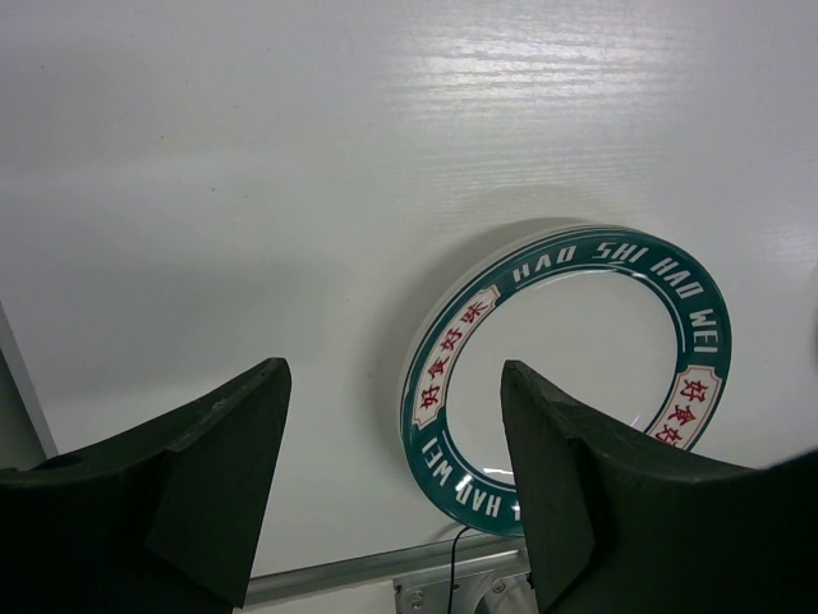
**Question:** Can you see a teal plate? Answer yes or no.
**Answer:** yes

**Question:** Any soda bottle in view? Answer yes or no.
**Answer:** no

